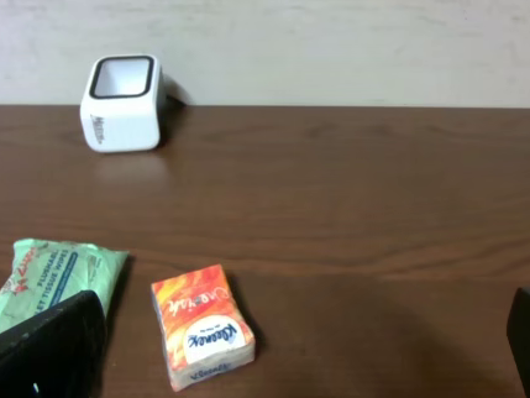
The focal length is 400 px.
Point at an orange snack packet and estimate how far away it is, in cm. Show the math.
Position in the image: (208, 335)
Endpoints: (187, 273), (216, 374)
Apparent span = sqrt((216 - 187)^2 + (374 - 273)^2) = 105 px
Physical span ≈ 6.9 cm
Depth = focal length * physical span / apparent span = 400 * 6.9 / 105 = 26.3 cm
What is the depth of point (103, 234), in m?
0.365
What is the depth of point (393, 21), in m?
0.530
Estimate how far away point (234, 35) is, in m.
0.545
